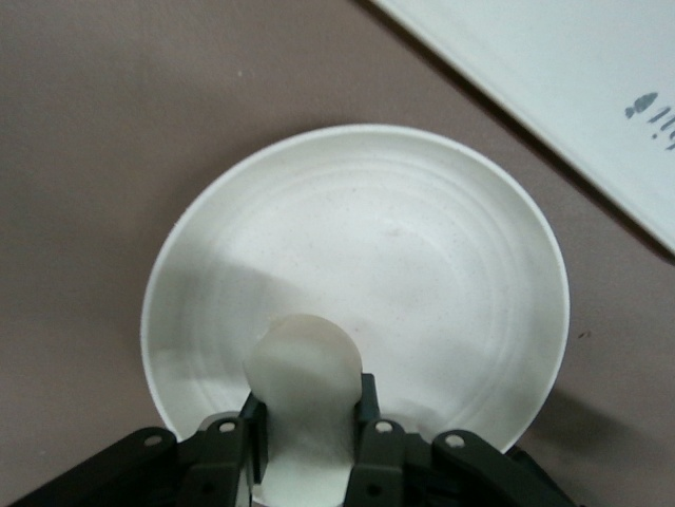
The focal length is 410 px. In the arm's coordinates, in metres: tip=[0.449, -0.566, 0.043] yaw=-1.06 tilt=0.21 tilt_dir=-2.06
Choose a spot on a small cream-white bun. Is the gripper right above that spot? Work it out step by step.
Small cream-white bun: pixel (303, 396)
Spot straight below the gripper: (315, 412)
Offset right in the image ≈ -0.004 m
Offset up in the image ≈ 0.024 m
Image right, in the arm's axes = (cos(yaw), sin(yaw)) = (cos(-1.06), sin(-1.06)) = (0.489, -0.872)
Image up, in the arm's axes = (-sin(yaw), cos(yaw)) = (0.872, 0.489)
Move = offset right × image right + offset up × image up = -0.004 × (0.489, -0.872) + 0.024 × (0.872, 0.489) = (0.019, 0.015) m
Target = tip + move = (0.449, -0.566) + (0.019, 0.015) = (0.468, -0.551) m
Length of the move = √(0.019² + 0.015²) = 0.024 m
Lined up (within 0.02 m)? 0.024 ≥ 0.02, so no
